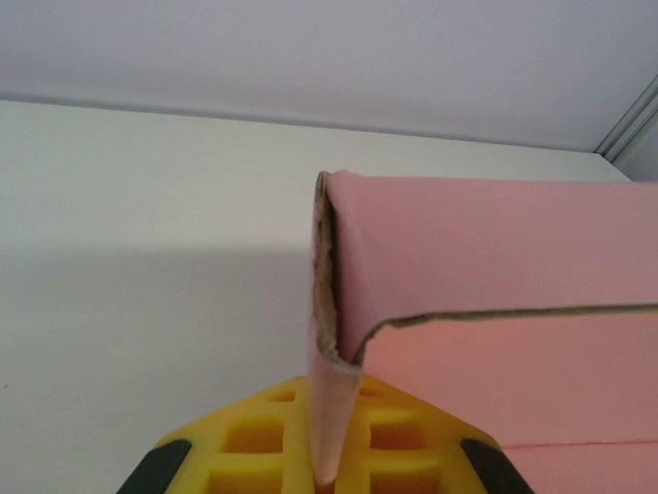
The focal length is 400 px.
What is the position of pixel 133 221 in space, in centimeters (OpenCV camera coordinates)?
(-14.9, -1.9, 31.0)

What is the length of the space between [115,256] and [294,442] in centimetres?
26.3

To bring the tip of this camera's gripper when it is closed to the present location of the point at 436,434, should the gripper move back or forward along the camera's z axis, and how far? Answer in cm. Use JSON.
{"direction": "back", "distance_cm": 2.7}

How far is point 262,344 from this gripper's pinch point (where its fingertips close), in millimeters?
181

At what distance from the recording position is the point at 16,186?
11.96 inches

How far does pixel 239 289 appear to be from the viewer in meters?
0.29

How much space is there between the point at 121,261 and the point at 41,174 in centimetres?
11.4

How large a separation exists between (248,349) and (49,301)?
127 mm

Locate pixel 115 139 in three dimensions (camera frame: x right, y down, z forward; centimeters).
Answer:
(-19.5, -10.0, 37.2)

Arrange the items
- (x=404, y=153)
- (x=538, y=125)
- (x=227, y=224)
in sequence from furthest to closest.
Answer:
1. (x=538, y=125)
2. (x=404, y=153)
3. (x=227, y=224)

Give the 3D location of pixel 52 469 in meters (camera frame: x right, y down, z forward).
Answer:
(-0.131, 0.107, 0.191)

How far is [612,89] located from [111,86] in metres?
0.72

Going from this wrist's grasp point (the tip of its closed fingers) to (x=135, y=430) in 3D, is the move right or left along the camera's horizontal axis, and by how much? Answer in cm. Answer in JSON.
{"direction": "left", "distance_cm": 10.3}

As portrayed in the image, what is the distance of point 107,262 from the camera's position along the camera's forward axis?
0.28 meters

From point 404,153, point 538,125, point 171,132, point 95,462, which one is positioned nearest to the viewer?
point 95,462

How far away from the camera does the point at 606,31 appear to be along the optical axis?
55.8cm

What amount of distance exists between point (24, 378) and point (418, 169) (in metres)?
0.41

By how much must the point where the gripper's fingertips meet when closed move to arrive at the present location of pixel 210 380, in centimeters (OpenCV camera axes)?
(-7.1, 4.5, 14.8)

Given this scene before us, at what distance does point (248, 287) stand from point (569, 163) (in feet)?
1.79

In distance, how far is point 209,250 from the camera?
0.31m

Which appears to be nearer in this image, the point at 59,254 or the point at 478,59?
the point at 59,254

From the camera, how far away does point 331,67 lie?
501 mm

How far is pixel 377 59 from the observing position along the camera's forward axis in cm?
50.8

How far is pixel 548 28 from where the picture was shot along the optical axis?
21.02 inches

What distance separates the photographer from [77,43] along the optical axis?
1.354 ft

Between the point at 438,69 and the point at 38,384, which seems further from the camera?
the point at 438,69

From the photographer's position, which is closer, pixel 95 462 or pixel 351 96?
pixel 95 462
